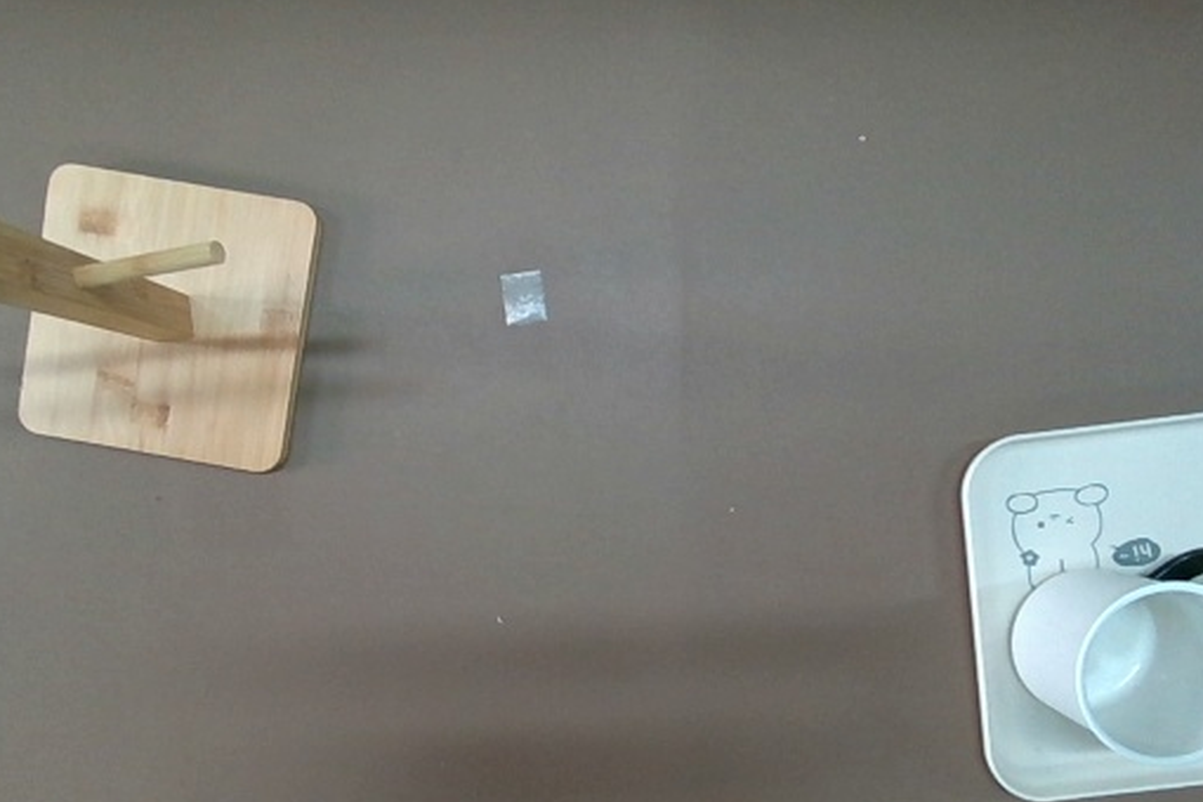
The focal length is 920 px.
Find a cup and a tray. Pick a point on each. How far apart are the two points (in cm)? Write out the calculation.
Cup: pixel (1138, 666), depth ≈ 54.0 cm
Tray: pixel (1100, 463), depth ≈ 53.2 cm
Gap across the image ≈ 12.4 cm
Depth gap = 54.0 − 53.2 = 0.8 cm
Total distance = √(gap across the image² + depth gap²) = √(12.4² + 0.8²) = 12.4 cm
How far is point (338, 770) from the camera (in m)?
0.56
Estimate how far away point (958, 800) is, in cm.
54.9
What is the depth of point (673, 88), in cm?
52.6
